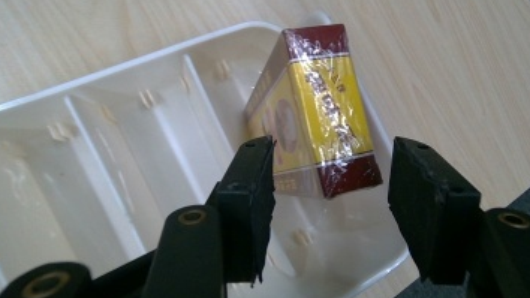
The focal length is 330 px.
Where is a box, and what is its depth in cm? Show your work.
Location: (321, 99)
Endpoints: (285, 31), (326, 196)
Span in the image = √((326 − 285)² + (196 − 31)²) = 170 px
True span ≈ 5.8 cm
Depth = focal length × true span ÷ span in the image = 330 × 5.8 ÷ 170 = 11.3 cm
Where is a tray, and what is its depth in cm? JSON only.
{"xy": [29, 183], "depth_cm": 18.5}
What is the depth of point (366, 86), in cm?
25.6
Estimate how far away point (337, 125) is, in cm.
11.1
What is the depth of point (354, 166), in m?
0.110
